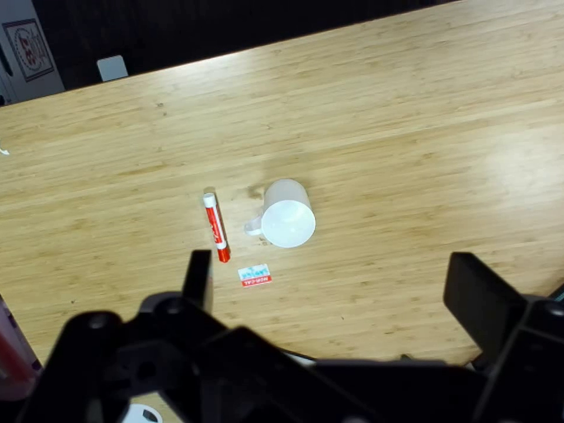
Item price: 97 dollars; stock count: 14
Estimate the real-world distance between the surface at 406,30 and the small red-and-white card @ 254,274. (in millimetres) No need to be exact.
=> about 427 mm
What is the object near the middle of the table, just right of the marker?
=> It is a white mug.
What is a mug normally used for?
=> Holding drinks
For this photo, is the small red-and-white card @ 254,274 or the surface at 487,286 closer to the camera?
=> the surface at 487,286
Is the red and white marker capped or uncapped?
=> The marker is capped.
does the surface at 446,302 sit closer to the lens than the surface at 377,214 does
=> yes
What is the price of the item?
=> The item's price is 97 dollars.
